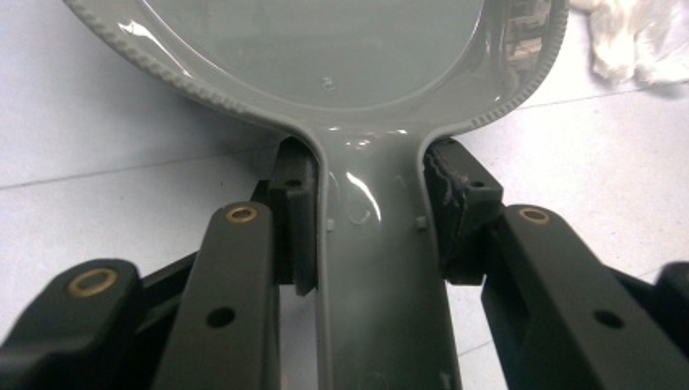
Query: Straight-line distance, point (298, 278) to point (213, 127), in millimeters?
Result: 72 millimeters
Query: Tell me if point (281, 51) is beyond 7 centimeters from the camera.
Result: Yes
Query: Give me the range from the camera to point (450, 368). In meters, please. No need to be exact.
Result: 0.08 meters
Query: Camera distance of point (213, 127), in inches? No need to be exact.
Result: 5 inches
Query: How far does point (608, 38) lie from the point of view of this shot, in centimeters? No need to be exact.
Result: 19 centimeters
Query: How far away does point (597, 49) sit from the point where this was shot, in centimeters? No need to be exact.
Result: 19 centimeters
